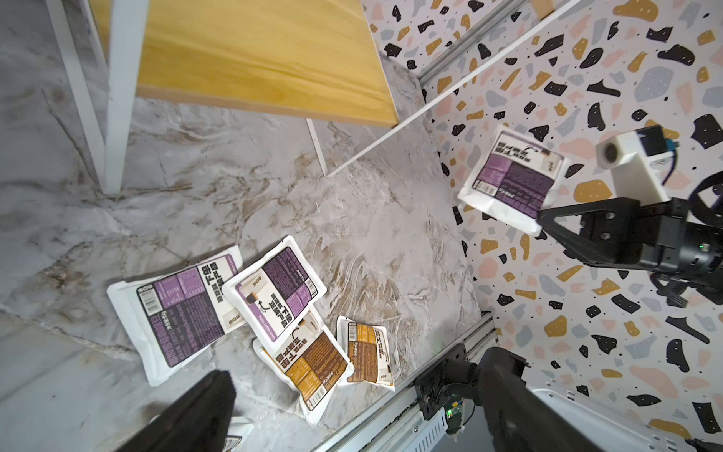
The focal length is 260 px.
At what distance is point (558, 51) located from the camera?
639 mm

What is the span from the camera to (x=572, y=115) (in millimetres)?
629

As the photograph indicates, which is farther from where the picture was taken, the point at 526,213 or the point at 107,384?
the point at 526,213

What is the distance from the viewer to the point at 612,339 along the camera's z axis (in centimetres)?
59.3

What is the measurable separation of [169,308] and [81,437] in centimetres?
10.6

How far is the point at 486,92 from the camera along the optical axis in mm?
753

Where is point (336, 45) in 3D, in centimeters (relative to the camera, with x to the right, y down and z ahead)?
(-2.8, -19.0, 29.7)

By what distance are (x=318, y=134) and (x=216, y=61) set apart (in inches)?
11.20

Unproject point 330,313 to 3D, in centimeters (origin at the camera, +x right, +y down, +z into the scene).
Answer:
(-4.8, 12.7, 39.4)

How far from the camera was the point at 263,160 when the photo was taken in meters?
0.380

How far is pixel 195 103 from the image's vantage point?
18.0 centimetres

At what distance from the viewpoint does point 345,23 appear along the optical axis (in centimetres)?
31.8

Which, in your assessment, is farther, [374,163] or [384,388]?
[374,163]

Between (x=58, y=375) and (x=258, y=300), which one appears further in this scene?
(x=258, y=300)

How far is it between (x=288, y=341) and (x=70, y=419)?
0.190 m

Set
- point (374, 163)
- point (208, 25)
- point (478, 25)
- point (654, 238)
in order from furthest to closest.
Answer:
point (478, 25), point (374, 163), point (654, 238), point (208, 25)

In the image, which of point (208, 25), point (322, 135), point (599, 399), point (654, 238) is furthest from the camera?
point (599, 399)

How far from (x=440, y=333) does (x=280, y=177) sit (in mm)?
457

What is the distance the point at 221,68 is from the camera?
19.1 cm

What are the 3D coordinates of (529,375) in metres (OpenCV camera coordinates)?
(0.285, 0.238, 0.437)

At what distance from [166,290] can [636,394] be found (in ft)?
2.989

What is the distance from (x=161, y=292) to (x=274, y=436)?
20.2 cm

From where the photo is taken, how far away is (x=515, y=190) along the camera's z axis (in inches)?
12.37
